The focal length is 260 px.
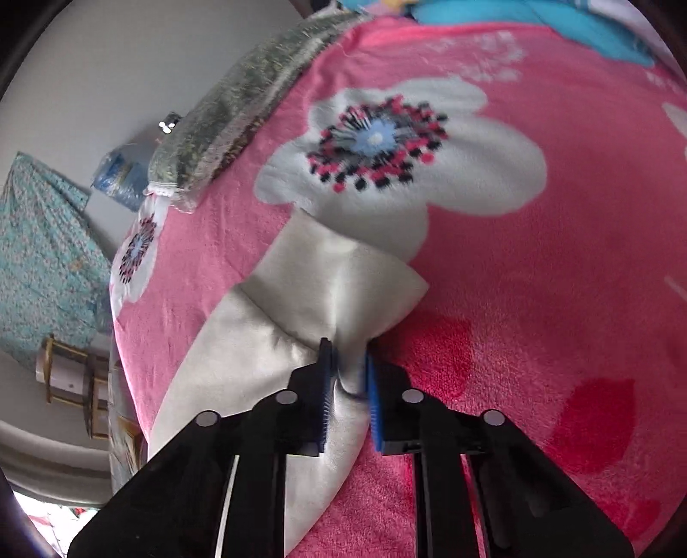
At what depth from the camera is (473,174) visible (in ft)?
0.376

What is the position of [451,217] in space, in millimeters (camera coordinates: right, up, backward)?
(47, 30, -113)

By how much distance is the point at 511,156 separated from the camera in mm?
109

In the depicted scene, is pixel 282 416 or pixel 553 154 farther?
pixel 553 154

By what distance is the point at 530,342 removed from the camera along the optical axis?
0.267 ft

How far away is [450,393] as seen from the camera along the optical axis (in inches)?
3.52

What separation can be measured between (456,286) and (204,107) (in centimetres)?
35.1

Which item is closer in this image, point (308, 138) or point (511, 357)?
point (511, 357)

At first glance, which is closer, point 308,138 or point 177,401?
point 177,401

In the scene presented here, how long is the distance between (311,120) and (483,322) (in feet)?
0.670

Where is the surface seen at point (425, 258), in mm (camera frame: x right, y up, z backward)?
(34, 10, -113)

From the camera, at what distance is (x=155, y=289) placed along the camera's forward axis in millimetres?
209

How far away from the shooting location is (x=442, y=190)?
0.119 meters

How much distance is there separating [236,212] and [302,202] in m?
0.064

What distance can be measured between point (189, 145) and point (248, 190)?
13.1 centimetres

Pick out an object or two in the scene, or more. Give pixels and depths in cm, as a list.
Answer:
- pink flowered blanket (515, 257): 9.5 cm

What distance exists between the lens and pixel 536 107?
0.363ft

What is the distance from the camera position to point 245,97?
232 millimetres
